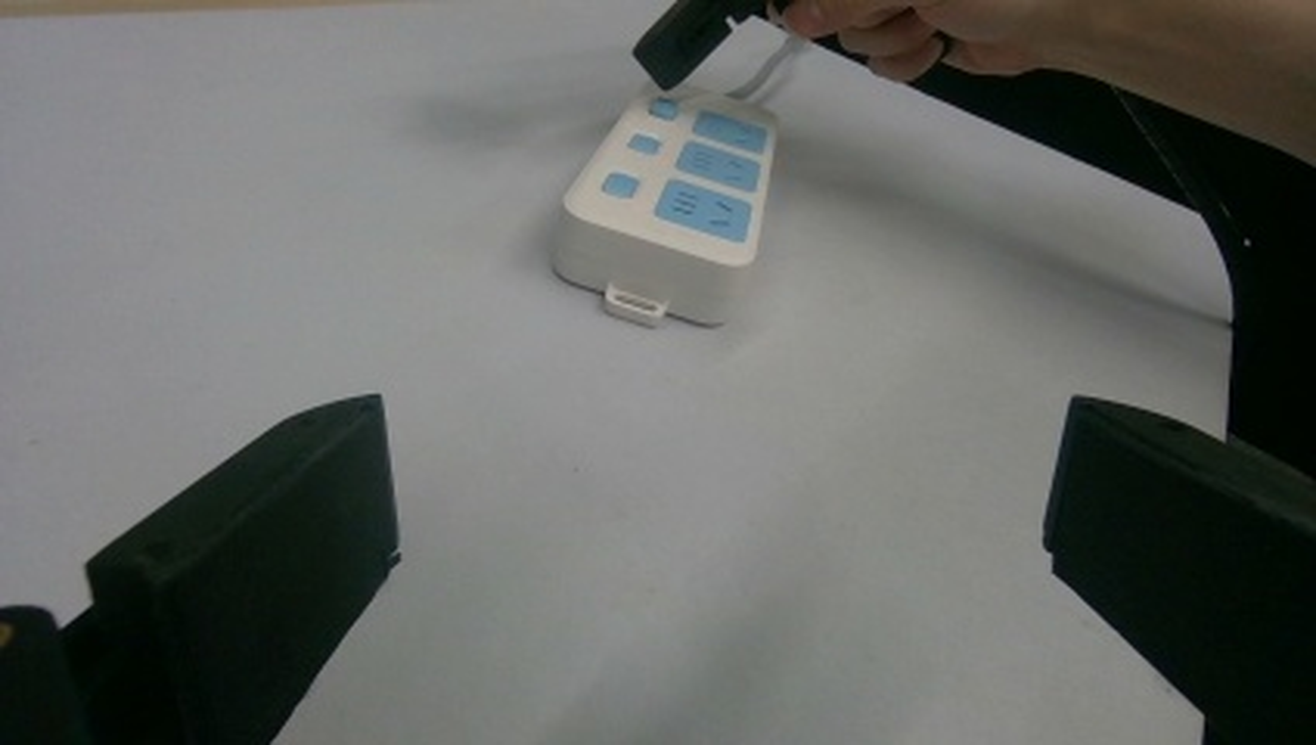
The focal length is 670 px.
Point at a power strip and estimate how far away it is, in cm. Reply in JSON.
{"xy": [665, 200], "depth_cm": 25.2}
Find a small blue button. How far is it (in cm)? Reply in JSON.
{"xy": [619, 184], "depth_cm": 25.3}
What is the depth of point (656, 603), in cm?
16.0
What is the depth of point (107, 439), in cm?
15.9
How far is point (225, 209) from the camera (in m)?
0.235
